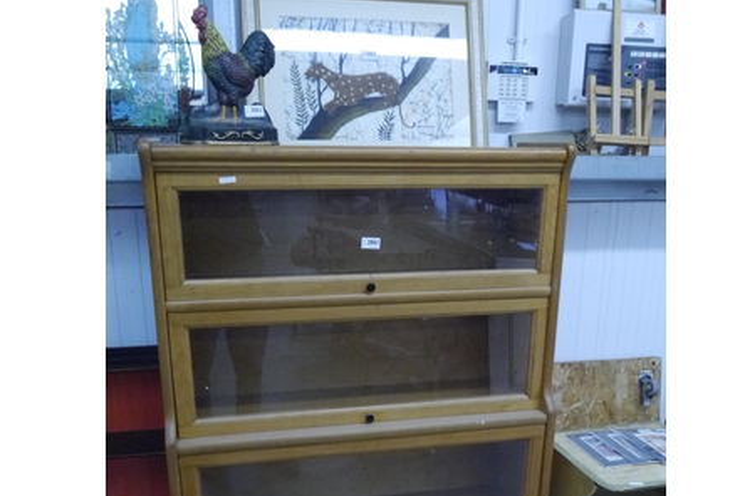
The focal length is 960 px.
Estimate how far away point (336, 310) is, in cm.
220.7
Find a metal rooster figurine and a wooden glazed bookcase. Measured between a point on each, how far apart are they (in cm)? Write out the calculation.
Metal rooster figurine: at (230, 86), depth ≈ 216.8 cm
Wooden glazed bookcase: at (356, 418), depth ≈ 230.0 cm
Offset in the image plane ≈ 80.5 cm
Depth offset = 230.0 − 216.8 = 13.2 cm
Straight-line distance = √(offset in the image plane² + depth offset²) = √(80.5² + 13.2²) = 81.6 cm
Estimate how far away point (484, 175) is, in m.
2.19
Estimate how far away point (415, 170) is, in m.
2.15
